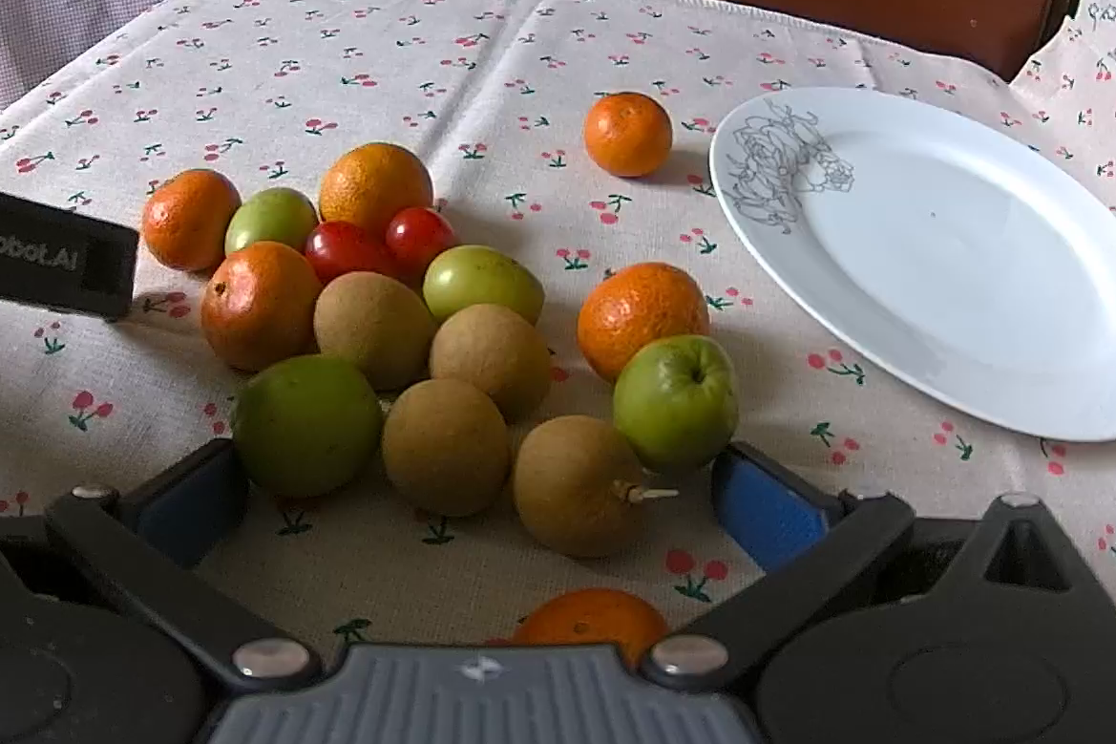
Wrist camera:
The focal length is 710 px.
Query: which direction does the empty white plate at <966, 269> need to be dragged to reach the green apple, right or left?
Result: left
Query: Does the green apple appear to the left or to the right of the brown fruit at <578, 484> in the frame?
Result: left
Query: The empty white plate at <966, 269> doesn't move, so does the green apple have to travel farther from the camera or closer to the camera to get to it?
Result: farther
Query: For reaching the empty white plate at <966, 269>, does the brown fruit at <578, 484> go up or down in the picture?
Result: up
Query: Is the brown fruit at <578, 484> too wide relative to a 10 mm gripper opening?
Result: yes
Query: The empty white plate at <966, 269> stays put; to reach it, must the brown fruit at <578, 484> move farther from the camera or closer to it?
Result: farther
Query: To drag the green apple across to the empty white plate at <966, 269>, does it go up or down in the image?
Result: up
